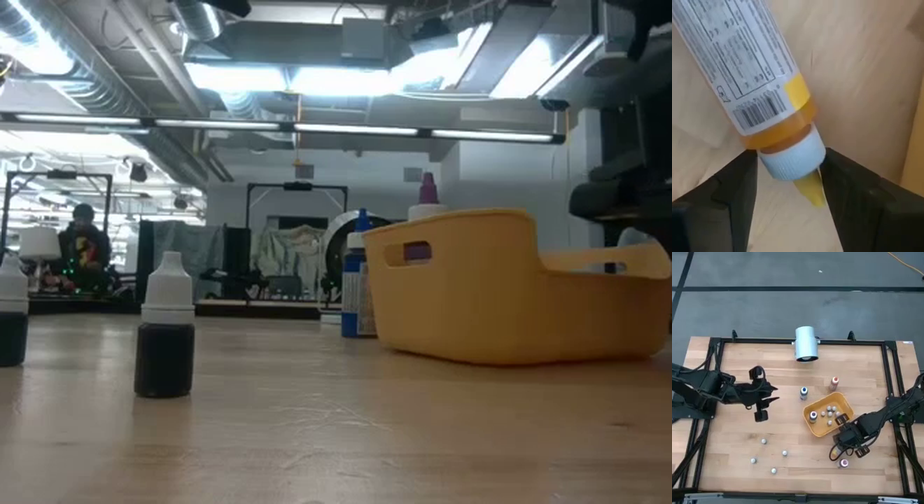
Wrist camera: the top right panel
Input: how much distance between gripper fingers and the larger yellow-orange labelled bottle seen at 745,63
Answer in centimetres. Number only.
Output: 5.4
